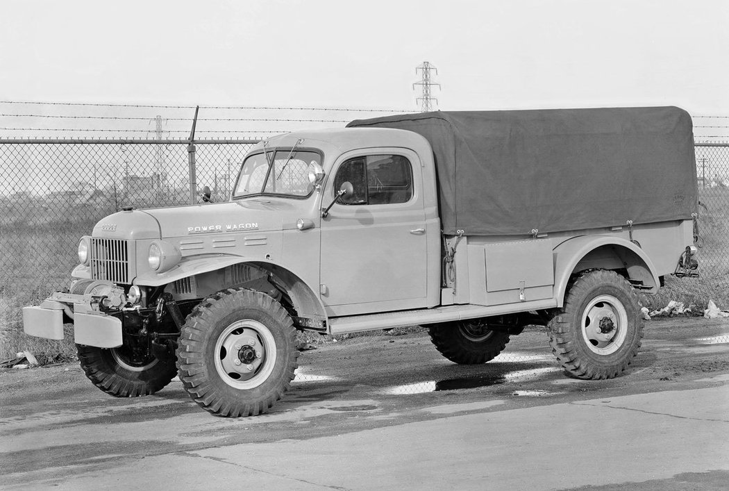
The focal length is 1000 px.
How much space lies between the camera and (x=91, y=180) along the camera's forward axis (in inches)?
767

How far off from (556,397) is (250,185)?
3450 millimetres

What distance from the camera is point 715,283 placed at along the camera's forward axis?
15.6 m

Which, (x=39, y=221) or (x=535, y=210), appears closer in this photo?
(x=535, y=210)

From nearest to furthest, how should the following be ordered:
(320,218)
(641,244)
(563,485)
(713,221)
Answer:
(563,485) → (320,218) → (641,244) → (713,221)

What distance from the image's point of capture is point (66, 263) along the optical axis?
18250mm

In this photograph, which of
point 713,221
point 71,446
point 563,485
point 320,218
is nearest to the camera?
point 563,485

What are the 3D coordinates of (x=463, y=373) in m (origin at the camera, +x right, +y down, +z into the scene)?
(1.02, 1.31, 10.30)

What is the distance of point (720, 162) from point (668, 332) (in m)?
7.81

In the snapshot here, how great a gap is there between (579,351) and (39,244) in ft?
50.7

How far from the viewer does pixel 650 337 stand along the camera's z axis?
12.4 metres

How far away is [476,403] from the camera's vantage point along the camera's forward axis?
28.0 feet

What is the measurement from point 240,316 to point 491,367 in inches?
138

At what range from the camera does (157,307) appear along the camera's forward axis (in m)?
8.21

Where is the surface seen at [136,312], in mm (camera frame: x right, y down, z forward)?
(-1889, 552, 8312)

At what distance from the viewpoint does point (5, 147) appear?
1290 centimetres

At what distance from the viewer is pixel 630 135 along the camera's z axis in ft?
33.6

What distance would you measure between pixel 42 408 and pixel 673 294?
31.2ft

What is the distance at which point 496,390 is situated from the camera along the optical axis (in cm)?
918

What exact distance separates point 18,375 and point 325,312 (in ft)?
12.7

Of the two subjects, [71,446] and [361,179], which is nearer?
[71,446]

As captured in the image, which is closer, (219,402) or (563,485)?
(563,485)

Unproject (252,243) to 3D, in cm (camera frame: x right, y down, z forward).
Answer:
(-95, -2, 848)
